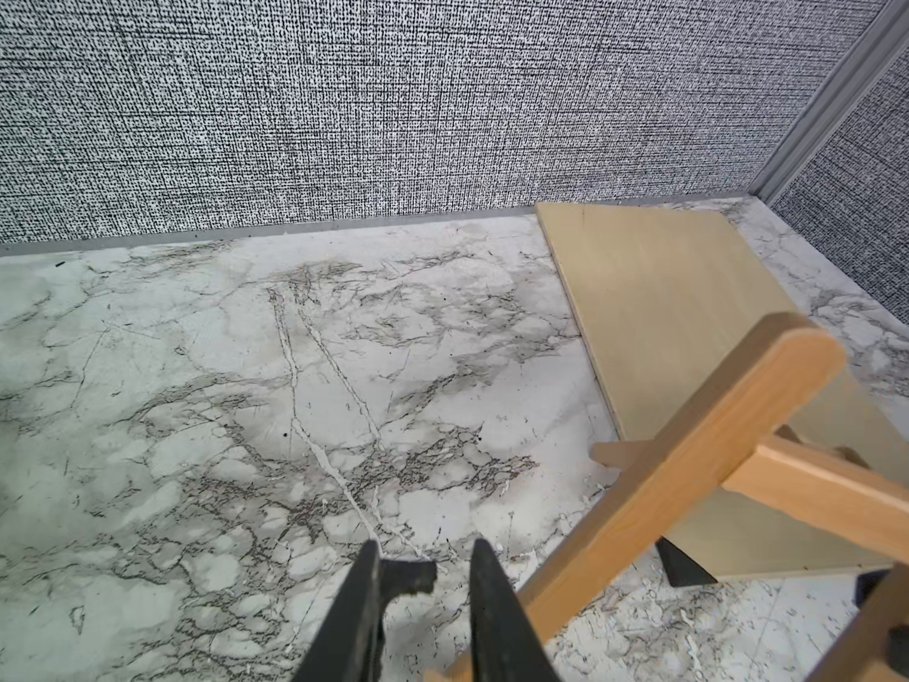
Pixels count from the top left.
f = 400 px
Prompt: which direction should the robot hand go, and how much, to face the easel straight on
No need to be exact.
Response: right: 9 centimetres; up: 0 centimetres

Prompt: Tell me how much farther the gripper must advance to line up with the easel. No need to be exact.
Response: 3 centimetres

